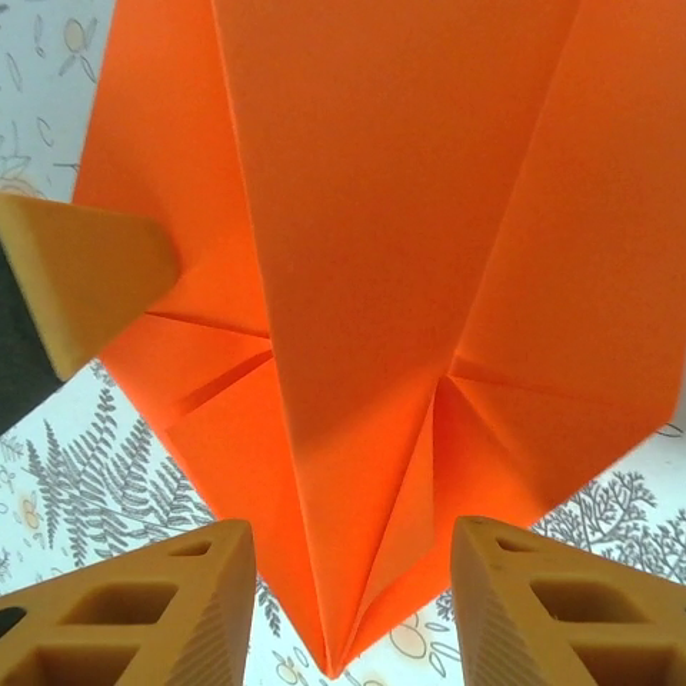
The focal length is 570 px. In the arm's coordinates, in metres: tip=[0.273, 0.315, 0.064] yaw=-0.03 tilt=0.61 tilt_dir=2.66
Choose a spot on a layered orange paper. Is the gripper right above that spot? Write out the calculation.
Layered orange paper: at (426, 206)
Going straight down, the gripper lands at: (437, 472)
Offset right in the picture ≈ 0.002 m
Offset up in the picture ≈ 0.055 m
Picture right, in the arm's axes = (cos(yaw), sin(yaw)) = (cos(-0.03), sin(-0.03)) = (1.000, -0.030)
Picture up, in the arm's axes = (-sin(yaw), cos(yaw)) = (0.030, 1.000)
Move = offset right × picture right + offset up × picture up = 0.002 × (1.000, -0.030) + 0.055 × (0.030, 1.000) = (0.004, 0.055) m
Target = tip + move = (0.273, 0.315) + (0.004, 0.055) = (0.277, 0.370) m
Distance to move = √(0.004² + 0.055²) = 0.055 m
Lined up (within 0.02 m)? 0.055 ≥ 0.02, so no
